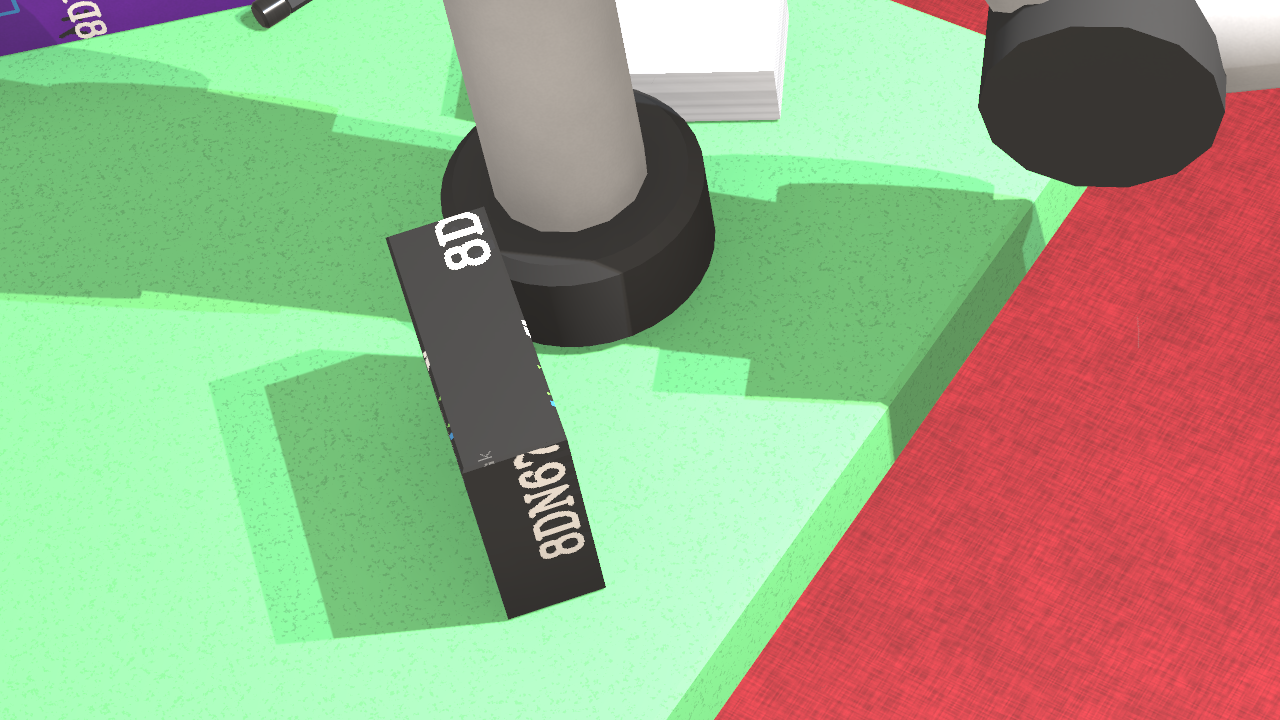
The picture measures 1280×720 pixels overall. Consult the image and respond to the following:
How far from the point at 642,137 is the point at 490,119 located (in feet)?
0.196

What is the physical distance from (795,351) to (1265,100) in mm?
1008

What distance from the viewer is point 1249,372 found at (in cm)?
158.4

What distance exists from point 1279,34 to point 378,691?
0.277m

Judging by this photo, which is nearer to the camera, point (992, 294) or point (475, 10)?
point (475, 10)

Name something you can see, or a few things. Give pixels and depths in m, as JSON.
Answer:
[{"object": "box", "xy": [497, 412], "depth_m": 0.682}]

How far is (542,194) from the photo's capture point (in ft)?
2.446

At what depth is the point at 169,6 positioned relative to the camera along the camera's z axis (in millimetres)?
870

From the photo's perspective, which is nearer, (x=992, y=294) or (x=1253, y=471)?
(x=992, y=294)

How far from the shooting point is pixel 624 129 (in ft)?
2.431

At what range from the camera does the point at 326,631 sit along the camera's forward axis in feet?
2.400

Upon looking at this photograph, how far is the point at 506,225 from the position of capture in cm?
76.1

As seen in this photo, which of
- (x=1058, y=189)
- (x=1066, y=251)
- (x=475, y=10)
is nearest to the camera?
(x=475, y=10)

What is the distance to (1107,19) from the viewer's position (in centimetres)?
62.6

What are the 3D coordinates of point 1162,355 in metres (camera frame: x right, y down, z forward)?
(0.298, -0.003, 1.599)

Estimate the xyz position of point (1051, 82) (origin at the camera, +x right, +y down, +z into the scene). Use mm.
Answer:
(94, -63, 642)

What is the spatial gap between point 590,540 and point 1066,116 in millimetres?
162

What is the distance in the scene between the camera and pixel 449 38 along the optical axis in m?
0.856
